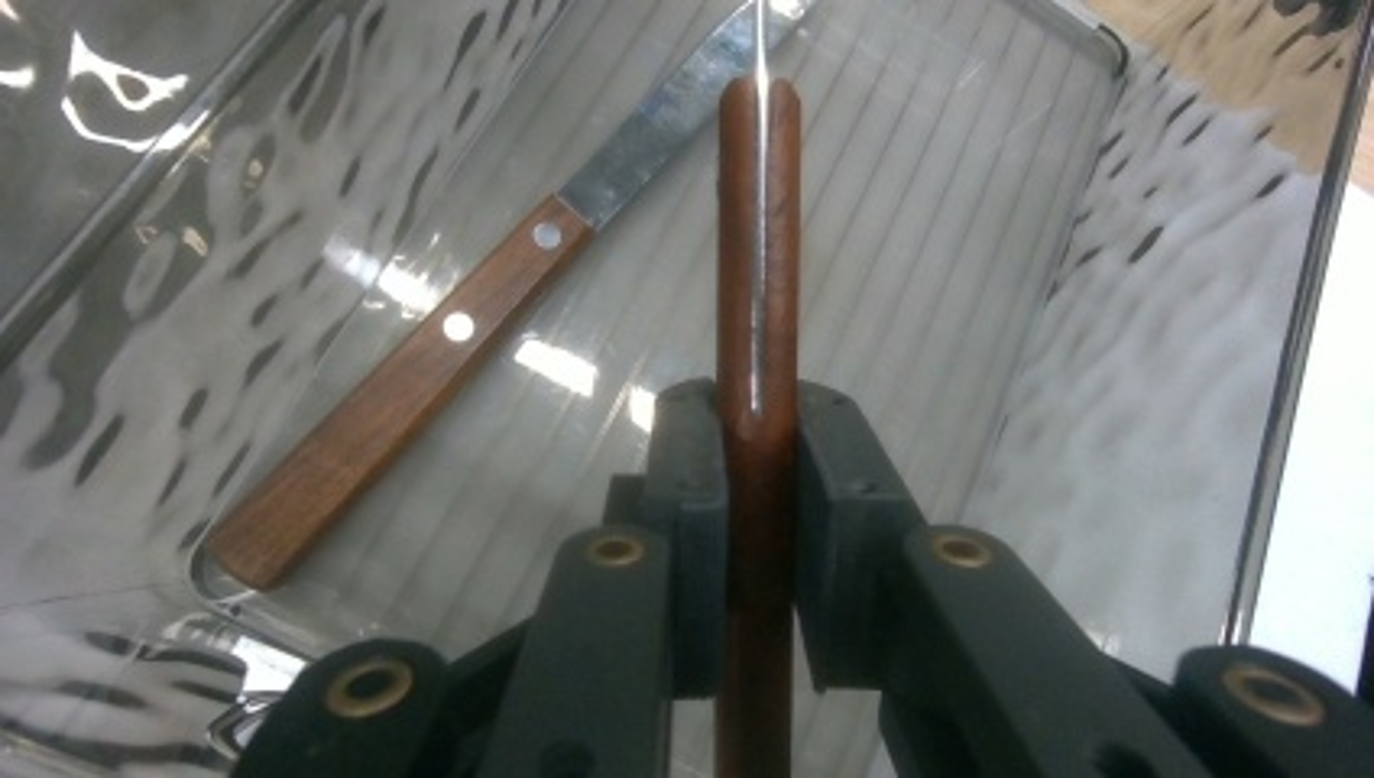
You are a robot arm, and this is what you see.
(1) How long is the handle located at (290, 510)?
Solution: 3.9 inches
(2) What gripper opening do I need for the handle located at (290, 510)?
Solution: 0.6 inches
